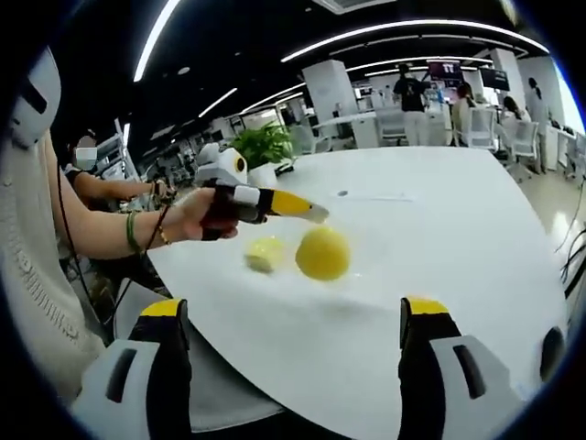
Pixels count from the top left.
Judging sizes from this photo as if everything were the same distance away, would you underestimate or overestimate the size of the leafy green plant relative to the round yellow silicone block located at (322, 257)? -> underestimate
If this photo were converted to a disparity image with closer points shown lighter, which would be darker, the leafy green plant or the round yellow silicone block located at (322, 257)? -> the leafy green plant
